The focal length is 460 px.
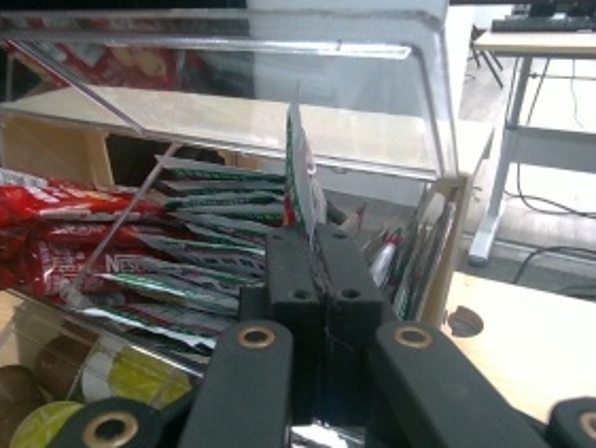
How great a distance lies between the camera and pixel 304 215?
0.133 meters

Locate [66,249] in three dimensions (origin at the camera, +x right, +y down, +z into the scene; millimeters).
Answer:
(-95, 10, 183)

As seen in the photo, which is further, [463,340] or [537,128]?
[537,128]

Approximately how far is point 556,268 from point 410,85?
1.839m

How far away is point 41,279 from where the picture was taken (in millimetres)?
172

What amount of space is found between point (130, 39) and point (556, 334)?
0.464m

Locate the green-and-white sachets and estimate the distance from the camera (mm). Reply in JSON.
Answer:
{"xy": [221, 262], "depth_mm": 197}

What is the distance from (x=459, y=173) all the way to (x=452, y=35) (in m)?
1.863

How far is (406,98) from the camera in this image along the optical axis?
0.375 ft

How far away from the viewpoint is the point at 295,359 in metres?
0.080

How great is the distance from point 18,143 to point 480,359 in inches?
16.06

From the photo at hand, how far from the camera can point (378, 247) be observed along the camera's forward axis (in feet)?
0.548

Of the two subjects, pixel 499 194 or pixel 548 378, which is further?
pixel 499 194

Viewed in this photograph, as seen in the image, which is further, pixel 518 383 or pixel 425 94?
pixel 518 383

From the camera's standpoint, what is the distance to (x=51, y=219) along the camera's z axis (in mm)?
170

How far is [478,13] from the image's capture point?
190.5 cm

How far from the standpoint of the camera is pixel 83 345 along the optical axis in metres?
0.305

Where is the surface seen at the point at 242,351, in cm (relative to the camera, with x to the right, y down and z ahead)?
(-0.8, 1.8, 6.6)
